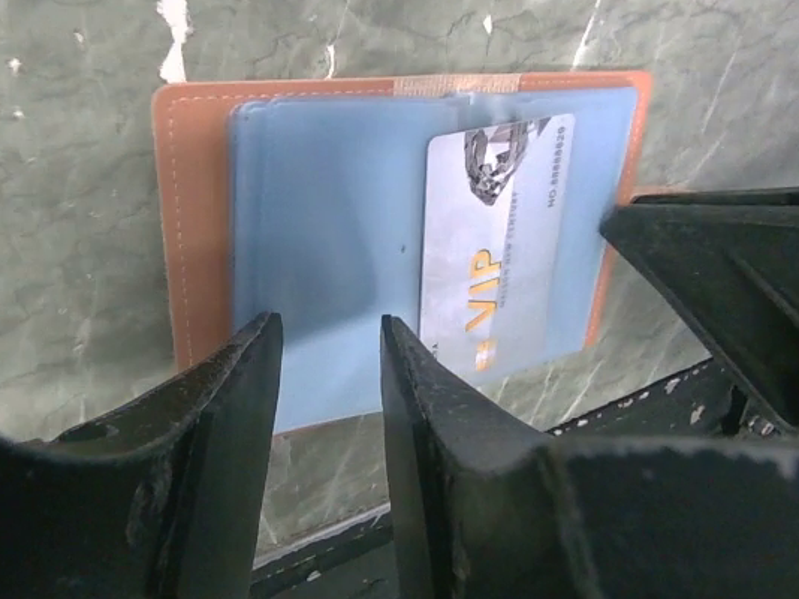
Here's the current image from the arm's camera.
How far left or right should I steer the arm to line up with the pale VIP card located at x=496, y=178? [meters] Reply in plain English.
Roughly 0.038 m right for the pale VIP card.
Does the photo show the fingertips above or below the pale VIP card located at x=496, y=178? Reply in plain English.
In the photo, the fingertips are below the pale VIP card located at x=496, y=178.
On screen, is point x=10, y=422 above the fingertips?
No.
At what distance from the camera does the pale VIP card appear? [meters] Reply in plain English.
Approximately 0.164 m.
